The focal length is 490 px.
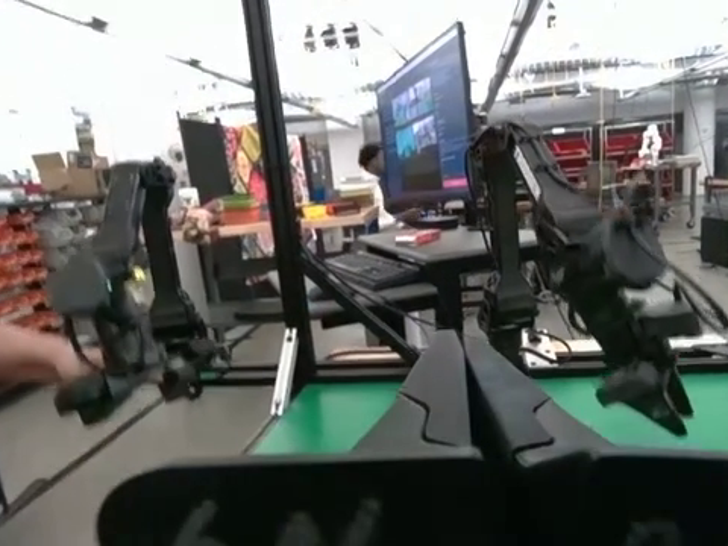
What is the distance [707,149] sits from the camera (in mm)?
5410

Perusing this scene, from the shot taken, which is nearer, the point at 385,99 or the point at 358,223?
the point at 385,99

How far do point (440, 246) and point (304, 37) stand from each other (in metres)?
4.459

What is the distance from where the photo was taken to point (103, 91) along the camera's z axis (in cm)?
477.2

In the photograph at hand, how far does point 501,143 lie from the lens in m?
0.716

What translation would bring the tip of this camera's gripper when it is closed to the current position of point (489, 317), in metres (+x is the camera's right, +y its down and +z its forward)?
(0.195, 0.058, 0.734)

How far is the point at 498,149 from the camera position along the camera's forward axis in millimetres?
726

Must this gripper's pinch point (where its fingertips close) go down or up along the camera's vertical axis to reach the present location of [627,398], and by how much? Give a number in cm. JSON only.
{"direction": "down", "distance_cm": 10.8}

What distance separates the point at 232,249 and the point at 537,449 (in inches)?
152.65

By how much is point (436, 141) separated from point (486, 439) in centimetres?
157.2

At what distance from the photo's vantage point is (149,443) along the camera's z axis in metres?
2.899

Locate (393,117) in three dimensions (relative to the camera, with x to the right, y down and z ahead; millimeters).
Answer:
(114, -578, 1853)

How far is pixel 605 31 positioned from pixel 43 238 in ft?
19.159

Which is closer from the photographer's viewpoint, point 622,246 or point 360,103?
point 622,246

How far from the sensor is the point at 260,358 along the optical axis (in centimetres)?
112.9

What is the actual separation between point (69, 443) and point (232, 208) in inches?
65.86

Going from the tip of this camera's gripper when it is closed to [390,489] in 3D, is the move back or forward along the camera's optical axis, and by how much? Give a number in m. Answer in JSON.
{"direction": "back", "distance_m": 0.071}

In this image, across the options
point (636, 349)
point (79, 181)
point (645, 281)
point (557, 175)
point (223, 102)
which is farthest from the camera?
point (223, 102)

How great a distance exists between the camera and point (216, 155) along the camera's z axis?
12.847ft

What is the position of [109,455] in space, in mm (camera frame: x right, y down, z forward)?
(-1370, 995, 2827)

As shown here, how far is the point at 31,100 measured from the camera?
445.9cm

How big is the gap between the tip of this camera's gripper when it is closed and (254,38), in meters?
0.769

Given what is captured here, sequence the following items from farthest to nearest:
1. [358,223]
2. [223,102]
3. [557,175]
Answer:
[223,102] > [358,223] > [557,175]

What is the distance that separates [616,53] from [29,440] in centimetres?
634.3

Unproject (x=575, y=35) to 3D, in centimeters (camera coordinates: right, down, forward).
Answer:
(234.6, -263.5, 529.2)

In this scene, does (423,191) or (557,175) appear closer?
(557,175)

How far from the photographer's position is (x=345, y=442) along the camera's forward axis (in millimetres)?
741
